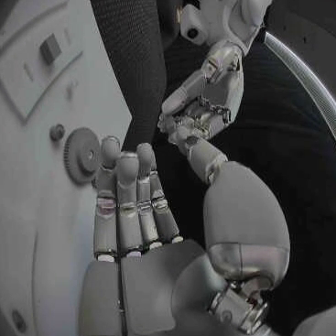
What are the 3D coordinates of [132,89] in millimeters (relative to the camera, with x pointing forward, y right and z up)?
(288, -92, 161)

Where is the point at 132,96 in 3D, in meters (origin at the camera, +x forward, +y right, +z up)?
(0.289, -0.093, 0.144)

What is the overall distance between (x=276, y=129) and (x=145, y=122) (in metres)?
0.97

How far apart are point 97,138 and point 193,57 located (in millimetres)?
1605

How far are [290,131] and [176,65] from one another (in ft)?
4.23

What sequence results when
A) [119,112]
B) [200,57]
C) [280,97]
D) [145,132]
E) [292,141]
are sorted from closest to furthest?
[119,112]
[145,132]
[292,141]
[280,97]
[200,57]

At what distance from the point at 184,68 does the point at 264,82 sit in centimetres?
88.8

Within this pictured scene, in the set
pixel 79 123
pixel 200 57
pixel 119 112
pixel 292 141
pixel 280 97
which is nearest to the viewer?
pixel 79 123

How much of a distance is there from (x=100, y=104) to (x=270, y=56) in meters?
2.33

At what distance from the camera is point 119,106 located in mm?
236

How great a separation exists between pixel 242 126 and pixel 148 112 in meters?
0.72

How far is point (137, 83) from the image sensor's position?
303 mm

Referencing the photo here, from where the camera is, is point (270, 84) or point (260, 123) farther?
point (270, 84)

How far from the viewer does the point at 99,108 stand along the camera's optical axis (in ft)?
0.59

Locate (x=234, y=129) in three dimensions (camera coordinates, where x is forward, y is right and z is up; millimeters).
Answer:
(771, 469, 223)

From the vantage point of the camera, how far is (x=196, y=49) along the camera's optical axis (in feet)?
4.53

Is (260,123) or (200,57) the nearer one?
(260,123)

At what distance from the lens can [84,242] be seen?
0.493 feet

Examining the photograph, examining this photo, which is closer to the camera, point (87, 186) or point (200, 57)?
point (87, 186)

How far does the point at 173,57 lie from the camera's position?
1350 millimetres

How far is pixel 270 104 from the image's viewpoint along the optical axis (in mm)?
800

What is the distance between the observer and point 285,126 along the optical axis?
0.69m

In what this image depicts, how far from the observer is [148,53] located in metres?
0.35
